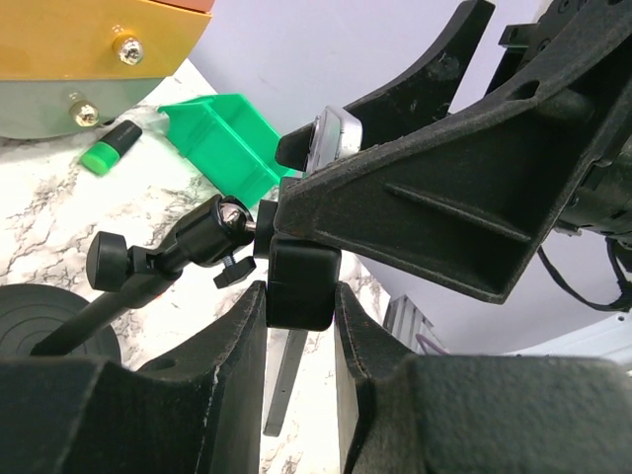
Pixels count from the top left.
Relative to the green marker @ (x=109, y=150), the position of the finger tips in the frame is lower.
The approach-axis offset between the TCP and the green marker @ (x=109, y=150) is 24.9 cm.
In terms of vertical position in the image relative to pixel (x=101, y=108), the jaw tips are further down.
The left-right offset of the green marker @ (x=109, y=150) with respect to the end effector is 21.2 cm to the left.
